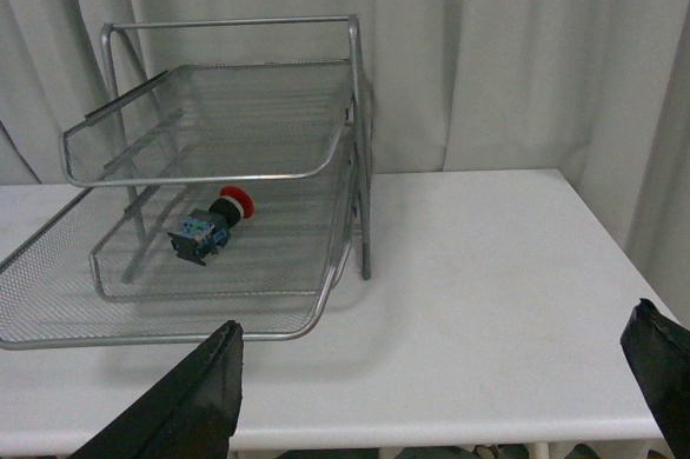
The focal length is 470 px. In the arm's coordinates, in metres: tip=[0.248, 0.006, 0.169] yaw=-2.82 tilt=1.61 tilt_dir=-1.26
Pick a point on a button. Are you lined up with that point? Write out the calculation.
Button: pixel (212, 224)
Where the gripper would land if it went straight down: below the image
Offset right in the image ~ -0.159 m
Offset up in the image ~ 0.292 m
Image right, in the arm's axes = (cos(yaw), sin(yaw)) = (cos(-2.82), sin(-2.82)) = (-0.949, -0.316)
Image up, in the arm's axes = (-sin(yaw), cos(yaw)) = (0.316, -0.949)
Move = offset right * image right + offset up * image up = -0.159 * (-0.949, -0.316) + 0.292 * (0.316, -0.949) = (0.243, -0.227) m
Target = tip + move = (0.248, 0.006) + (0.243, -0.227) = (0.491, -0.221) m
Length of the move = sqrt(0.243**2 + (-0.227)**2) = 0.333 m
Lined up (within 0.02 m)? 0.333 >= 0.02, so no
